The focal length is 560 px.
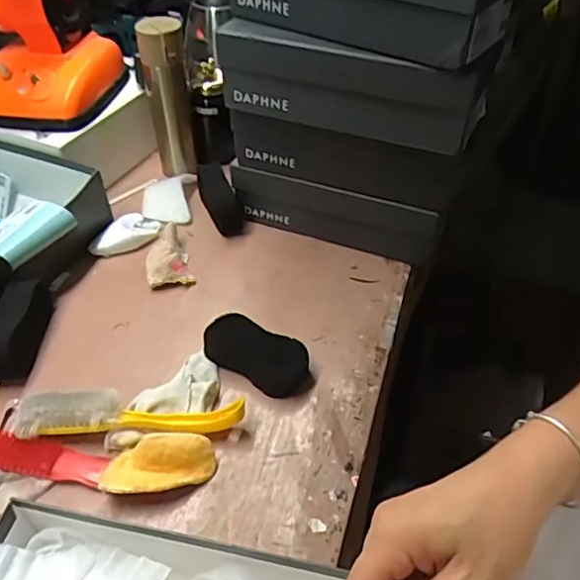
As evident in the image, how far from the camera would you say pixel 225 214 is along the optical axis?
801 mm

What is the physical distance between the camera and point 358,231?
76.4cm

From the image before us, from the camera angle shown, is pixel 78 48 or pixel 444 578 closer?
pixel 444 578

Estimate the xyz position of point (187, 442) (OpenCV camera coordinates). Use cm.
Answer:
(-10.1, 15.1, 55.1)

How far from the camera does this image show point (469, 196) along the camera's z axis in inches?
40.26

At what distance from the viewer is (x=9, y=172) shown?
2.790ft

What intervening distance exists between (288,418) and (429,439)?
326 millimetres

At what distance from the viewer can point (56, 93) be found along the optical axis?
79.7 cm

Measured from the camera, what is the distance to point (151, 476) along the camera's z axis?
1.747 ft

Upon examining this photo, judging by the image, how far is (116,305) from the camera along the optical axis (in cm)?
71.6

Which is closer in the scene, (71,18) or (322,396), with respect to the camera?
(322,396)

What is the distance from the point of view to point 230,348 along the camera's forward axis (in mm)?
642

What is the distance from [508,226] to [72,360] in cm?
82.2

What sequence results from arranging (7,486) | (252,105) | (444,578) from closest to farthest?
(444,578) < (7,486) < (252,105)

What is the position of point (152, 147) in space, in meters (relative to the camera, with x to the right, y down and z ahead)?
(-0.224, -0.232, 0.913)

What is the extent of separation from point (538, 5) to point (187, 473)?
0.744 m

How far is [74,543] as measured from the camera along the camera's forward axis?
0.462m

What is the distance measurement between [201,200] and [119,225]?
0.417 ft

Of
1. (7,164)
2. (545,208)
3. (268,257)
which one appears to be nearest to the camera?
(268,257)

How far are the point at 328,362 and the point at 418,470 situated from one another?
31.5 centimetres

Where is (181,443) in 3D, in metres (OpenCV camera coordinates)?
(-0.106, 0.151, 0.548)

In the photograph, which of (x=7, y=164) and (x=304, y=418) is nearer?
(x=304, y=418)

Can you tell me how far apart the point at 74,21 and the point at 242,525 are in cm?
73.6
